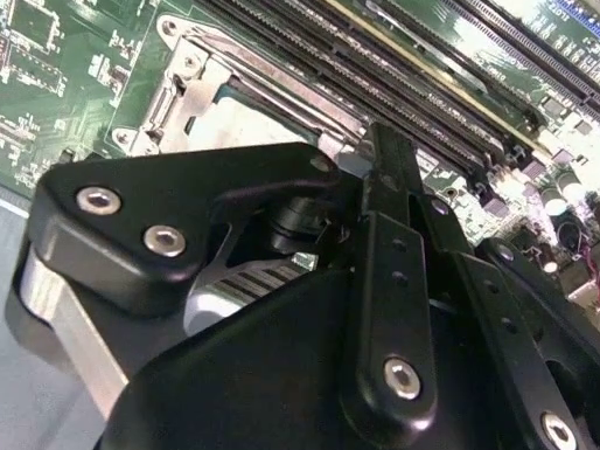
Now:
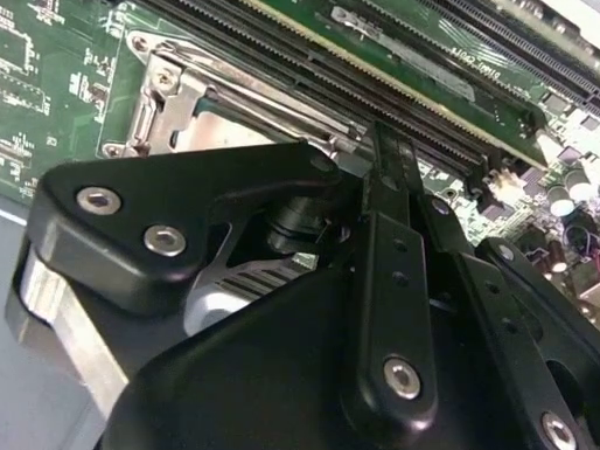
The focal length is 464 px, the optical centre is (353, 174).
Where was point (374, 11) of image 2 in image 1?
[397, 10]
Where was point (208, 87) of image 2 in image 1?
[232, 74]
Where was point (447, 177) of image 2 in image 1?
[450, 175]
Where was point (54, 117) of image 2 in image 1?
[67, 99]
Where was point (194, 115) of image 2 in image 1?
[214, 101]
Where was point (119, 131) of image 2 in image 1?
[134, 116]
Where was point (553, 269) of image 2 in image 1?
[545, 269]
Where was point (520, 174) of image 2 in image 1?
[521, 169]
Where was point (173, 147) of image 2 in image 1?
[187, 134]
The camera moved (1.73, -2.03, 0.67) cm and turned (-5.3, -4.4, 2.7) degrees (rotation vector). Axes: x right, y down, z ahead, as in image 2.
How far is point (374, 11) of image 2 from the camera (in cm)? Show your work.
Same point in image 1: (397, 10)
Lens distortion: small
Without the rotation = (397, 10) rotated by (5.3, 4.4, -2.7) degrees = (426, -45)
Disparity in y = -45 − 11 = -56 px
Pixels from centre = -45 − 174 = -219 px
Depth = (focal length × move down − pixels from centre × move ahead) / disparity = (464 × (-2.03) − (-219) × 0.67) / (-56) = (-941.92 − (-146.73)) / (-56) = -795.19 / (-56) = 14.2 cm
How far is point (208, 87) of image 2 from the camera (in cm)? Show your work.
Same point in image 1: (232, 74)
Lens distortion: small
Without the rotation = (232, 74) rotated by (5.3, 4.4, -2.7) degrees = (261, 35)
Disparity in x = 261 − 208 = 53 px
Pixels from centre = 261 − 353 = -92 px
Depth = (focal length × move right − pixels from centre × move ahead) / disparity = (464 × 1.73 − (-92) × 0.67) / 53 = (802.72 − (-61.64)) / 53 = 864.36 / 53 = 16.3 cm
